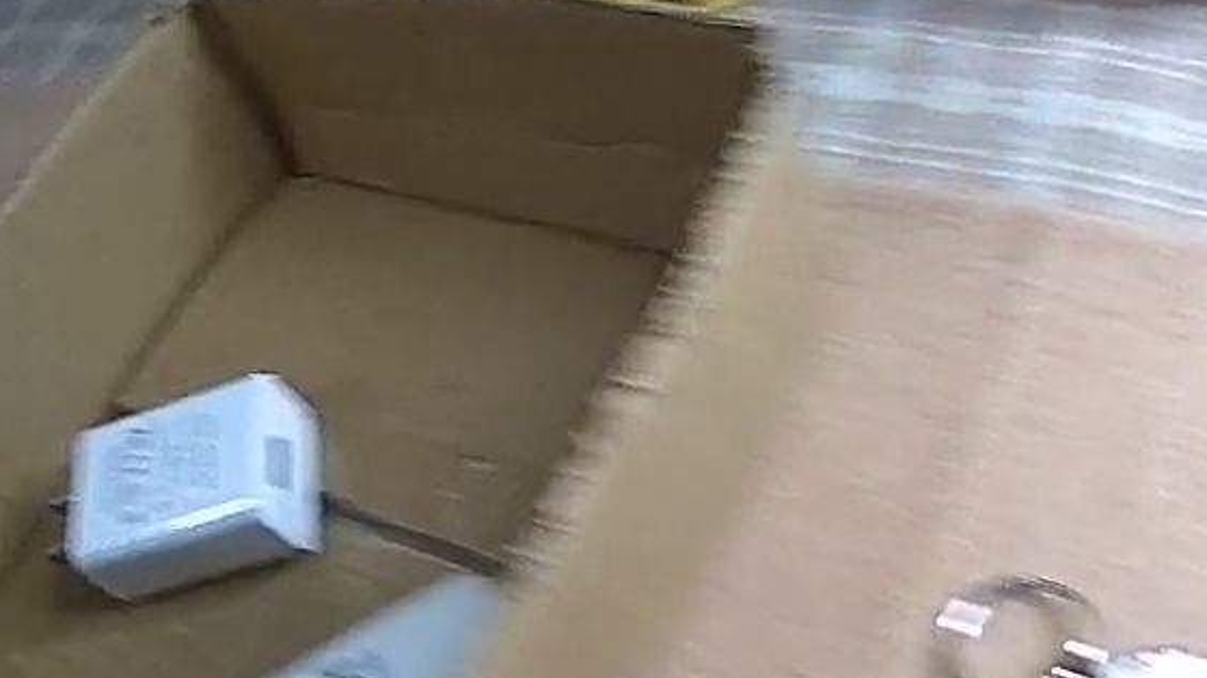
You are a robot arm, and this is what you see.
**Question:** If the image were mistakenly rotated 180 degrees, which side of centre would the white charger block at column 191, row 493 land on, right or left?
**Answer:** Right.

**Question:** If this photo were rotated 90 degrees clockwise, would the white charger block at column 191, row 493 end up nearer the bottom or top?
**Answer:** Top.

